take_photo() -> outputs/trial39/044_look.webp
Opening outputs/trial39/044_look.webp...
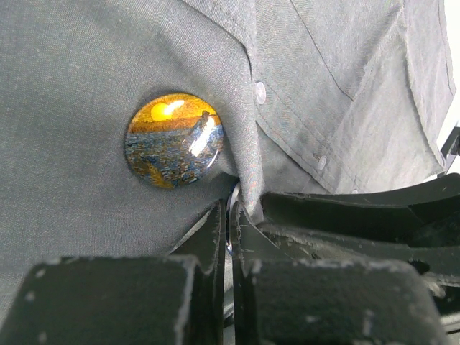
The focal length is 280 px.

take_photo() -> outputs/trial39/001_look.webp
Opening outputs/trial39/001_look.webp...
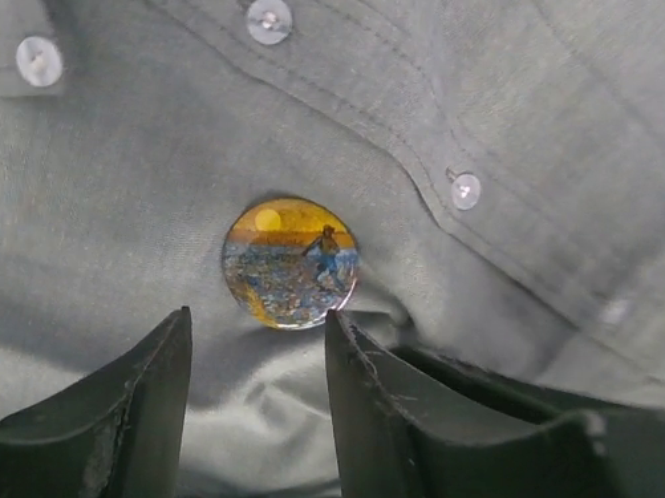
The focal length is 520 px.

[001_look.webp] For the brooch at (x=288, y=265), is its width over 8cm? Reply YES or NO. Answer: NO
